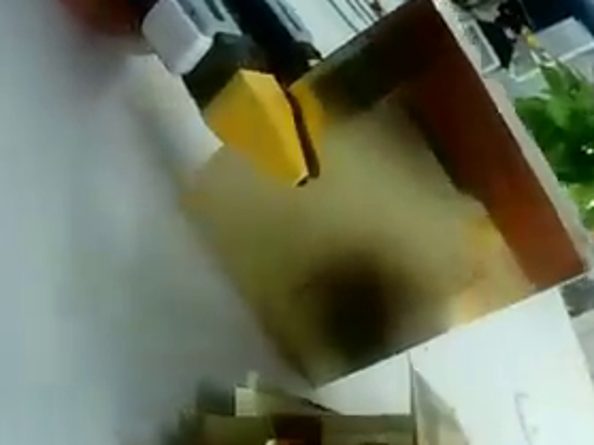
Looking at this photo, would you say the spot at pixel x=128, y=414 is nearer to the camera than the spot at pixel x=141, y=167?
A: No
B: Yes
B
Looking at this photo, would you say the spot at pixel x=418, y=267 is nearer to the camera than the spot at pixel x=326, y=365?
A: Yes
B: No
A
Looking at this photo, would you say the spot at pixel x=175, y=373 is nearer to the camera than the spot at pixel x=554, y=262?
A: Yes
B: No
B
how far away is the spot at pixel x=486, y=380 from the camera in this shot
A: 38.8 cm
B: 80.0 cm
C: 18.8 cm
A
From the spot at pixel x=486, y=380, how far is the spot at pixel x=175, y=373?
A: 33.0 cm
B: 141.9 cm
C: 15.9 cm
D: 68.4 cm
A
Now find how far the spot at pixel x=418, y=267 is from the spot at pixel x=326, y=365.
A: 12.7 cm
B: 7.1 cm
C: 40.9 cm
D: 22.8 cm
B
